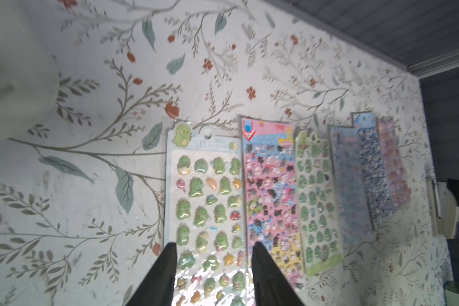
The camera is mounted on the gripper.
the laid-out green sheet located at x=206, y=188 ahead of fingertips along the approach axis (m)	0.103
